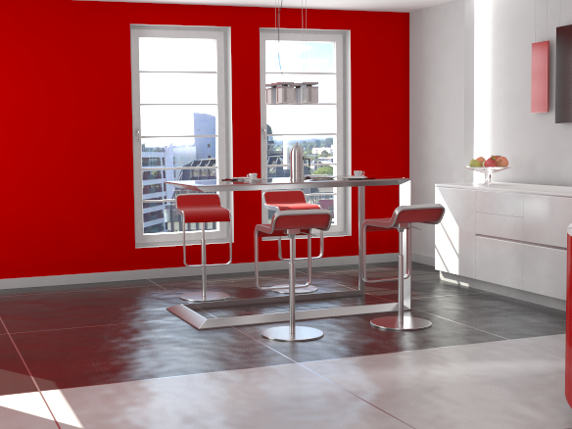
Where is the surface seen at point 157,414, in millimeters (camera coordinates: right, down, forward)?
(-619, 963, 4150)

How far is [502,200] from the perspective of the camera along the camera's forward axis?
7.19m

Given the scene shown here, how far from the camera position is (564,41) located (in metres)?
7.36

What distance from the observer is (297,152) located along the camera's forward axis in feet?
21.6

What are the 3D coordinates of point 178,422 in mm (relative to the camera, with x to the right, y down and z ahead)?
(-501, 972, 4039)

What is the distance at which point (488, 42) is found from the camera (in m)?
8.36

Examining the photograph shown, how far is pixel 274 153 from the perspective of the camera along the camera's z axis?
346 inches

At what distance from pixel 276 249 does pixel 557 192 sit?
3.01 meters

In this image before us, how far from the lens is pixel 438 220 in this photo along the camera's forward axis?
609 centimetres

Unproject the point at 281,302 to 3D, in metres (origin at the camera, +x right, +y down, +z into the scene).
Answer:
(-0.04, 0.71, 7.03)

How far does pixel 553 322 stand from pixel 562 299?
0.42 meters

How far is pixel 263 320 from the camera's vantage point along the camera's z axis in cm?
622

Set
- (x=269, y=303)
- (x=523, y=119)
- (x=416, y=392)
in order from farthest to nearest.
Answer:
(x=523, y=119) → (x=269, y=303) → (x=416, y=392)

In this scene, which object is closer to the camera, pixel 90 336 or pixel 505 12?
pixel 90 336

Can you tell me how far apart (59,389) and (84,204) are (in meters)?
3.57

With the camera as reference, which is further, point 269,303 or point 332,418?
point 269,303

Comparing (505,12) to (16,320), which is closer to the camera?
(16,320)

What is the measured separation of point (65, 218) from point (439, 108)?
150 inches

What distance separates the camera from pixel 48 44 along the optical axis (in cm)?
767

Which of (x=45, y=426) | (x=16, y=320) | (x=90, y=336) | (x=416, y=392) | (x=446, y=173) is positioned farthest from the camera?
(x=446, y=173)

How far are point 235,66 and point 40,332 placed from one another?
141 inches

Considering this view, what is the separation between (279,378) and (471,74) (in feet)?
15.1

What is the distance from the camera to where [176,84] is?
832 cm
